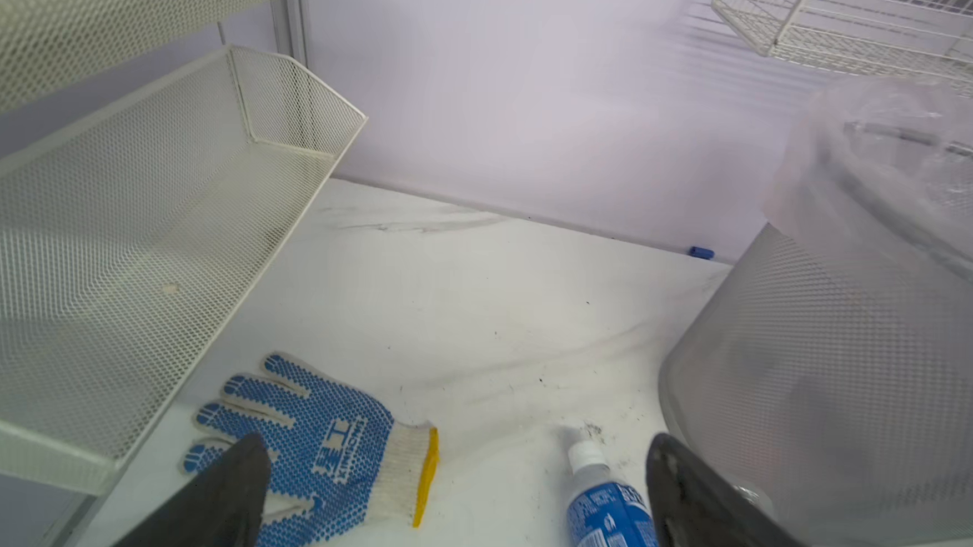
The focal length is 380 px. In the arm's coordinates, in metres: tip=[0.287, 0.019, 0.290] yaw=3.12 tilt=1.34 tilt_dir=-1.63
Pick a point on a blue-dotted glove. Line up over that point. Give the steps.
Blue-dotted glove: pixel (312, 451)
Going straight down, the gripper lands: below the picture
Gap right in the picture ~ -0.090 m
Gap up in the picture ~ 0.107 m
Picture right, in the arm's axes = (cos(yaw), sin(yaw)) = (cos(3.12), sin(3.12)) = (-1.000, 0.022)
Picture up, in the arm's axes = (-sin(yaw), cos(yaw)) = (-0.022, -1.000)
Move = gap right * picture right + gap up * picture up = -0.090 * (-1.000, 0.022) + 0.107 * (-0.022, -1.000) = (0.088, -0.109) m
Goal = tip + move = (0.287, 0.019) + (0.088, -0.109) = (0.375, -0.090) m
Length of the move = sqrt(0.088**2 + (-0.109)**2) = 0.140 m
Lined up before the move (within 0.02 m)? 0.140 >= 0.02, so no
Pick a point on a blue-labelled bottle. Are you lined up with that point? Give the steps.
Blue-labelled bottle: pixel (610, 526)
Going straight down, the gripper lands: below the picture
Gap right in the picture ~ 0.147 m
Gap up in the picture ~ 0.045 m
Picture right, in the arm's axes = (cos(yaw), sin(yaw)) = (cos(3.12), sin(3.12)) = (-1.000, 0.022)
Picture up, in the arm's axes = (-sin(yaw), cos(yaw)) = (-0.022, -1.000)
Move = gap right * picture right + gap up * picture up = 0.147 * (-1.000, 0.022) + 0.045 * (-0.022, -1.000) = (-0.148, -0.042) m
Goal = tip + move = (0.287, 0.019) + (-0.148, -0.042) = (0.139, -0.023) m
Length of the move = sqrt((-0.148)**2 + (-0.042)**2) = 0.154 m
Lined up (within 0.02 m)? 0.154 >= 0.02, so no
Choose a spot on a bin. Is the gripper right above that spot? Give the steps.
Bin: pixel (837, 376)
Going straight down, the gripper lands: below the picture
Gap right in the picture ~ 0.279 m
Gap up in the picture ~ 0.099 m
Picture right, in the arm's axes = (cos(yaw), sin(yaw)) = (cos(3.12), sin(3.12)) = (-1.000, 0.022)
Picture up, in the arm's axes = (-sin(yaw), cos(yaw)) = (-0.022, -1.000)
Move = gap right * picture right + gap up * picture up = 0.279 * (-1.000, 0.022) + 0.099 * (-0.022, -1.000) = (-0.281, -0.093) m
Goal = tip + move = (0.287, 0.019) + (-0.281, -0.093) = (0.006, -0.074) m
Length of the move = sqrt((-0.281)**2 + (-0.093)**2) = 0.296 m
Lined up (within 0.02 m)? 0.296 >= 0.02, so no
